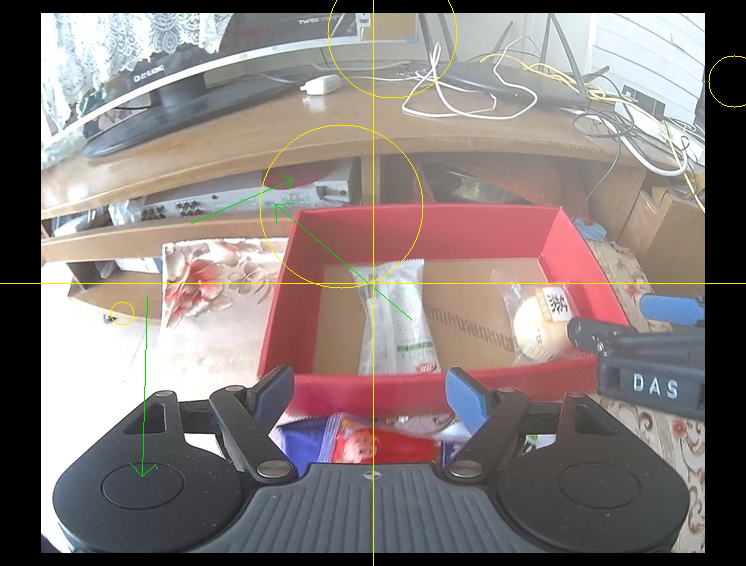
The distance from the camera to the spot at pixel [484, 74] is 396 mm.
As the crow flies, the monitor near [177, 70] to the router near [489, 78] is 500 mm.
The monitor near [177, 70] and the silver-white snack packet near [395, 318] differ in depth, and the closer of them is the silver-white snack packet.
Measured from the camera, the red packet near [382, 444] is 184 mm away.
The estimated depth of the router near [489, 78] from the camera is 385 mm.
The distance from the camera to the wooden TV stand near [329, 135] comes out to 299 mm.
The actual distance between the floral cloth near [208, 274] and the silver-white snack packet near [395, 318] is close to 233 mm.
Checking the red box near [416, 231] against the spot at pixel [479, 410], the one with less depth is the spot at pixel [479, 410].
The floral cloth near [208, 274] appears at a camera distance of 352 mm.
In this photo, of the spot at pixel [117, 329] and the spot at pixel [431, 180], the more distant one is the spot at pixel [117, 329].
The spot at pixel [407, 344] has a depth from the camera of 258 mm.
